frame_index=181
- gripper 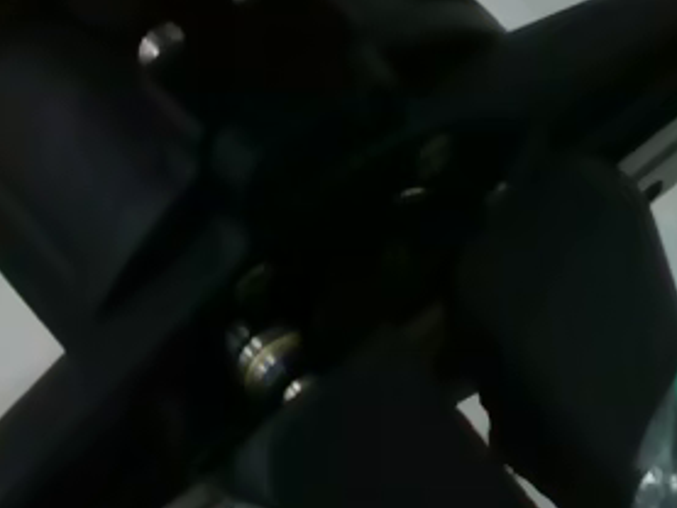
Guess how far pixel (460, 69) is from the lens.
15.7 centimeters.
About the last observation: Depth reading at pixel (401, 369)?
14.2 centimeters.
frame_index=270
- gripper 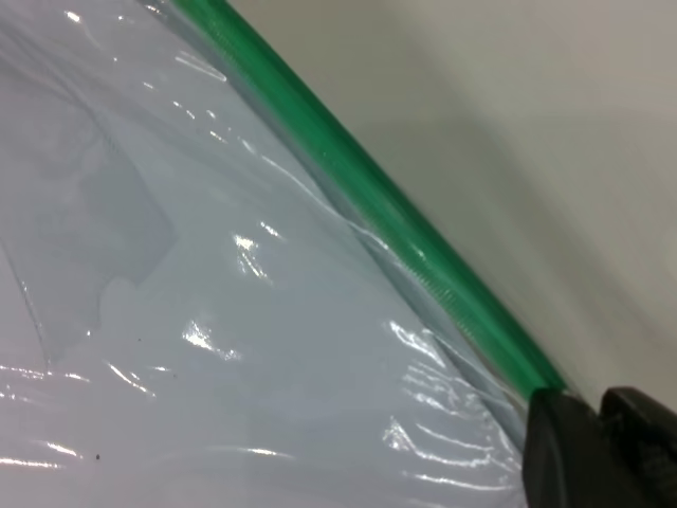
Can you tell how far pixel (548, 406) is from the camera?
11.5 centimeters.
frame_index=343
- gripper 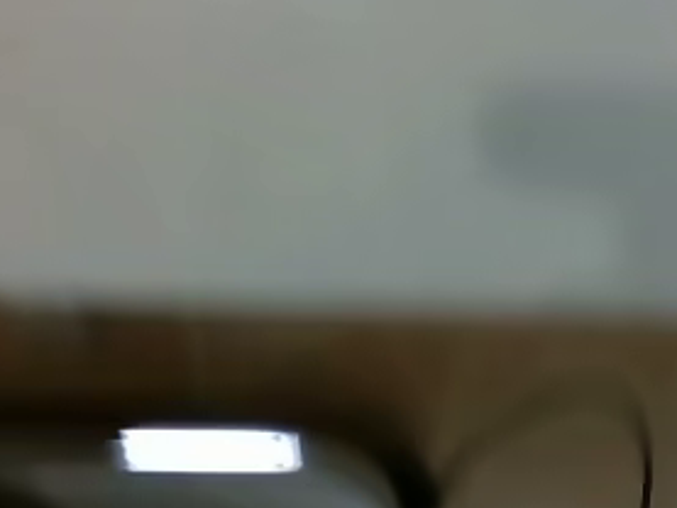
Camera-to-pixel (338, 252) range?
38.5 centimeters.
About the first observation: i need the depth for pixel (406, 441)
13.8 centimeters.
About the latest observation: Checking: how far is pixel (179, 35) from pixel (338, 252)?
6.6 centimeters.
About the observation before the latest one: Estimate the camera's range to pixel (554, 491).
9.2 centimeters.
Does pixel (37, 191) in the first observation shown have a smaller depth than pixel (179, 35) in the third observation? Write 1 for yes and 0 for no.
1
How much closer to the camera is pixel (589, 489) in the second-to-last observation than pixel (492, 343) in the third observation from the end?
5.9 centimeters.
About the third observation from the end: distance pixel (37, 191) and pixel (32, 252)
0.6 centimeters.
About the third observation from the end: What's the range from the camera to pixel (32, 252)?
15.6 centimeters.
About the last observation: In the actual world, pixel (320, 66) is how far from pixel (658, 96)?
8.6 centimeters.
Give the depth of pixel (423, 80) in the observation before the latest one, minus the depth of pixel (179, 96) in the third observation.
-21.4 centimeters.
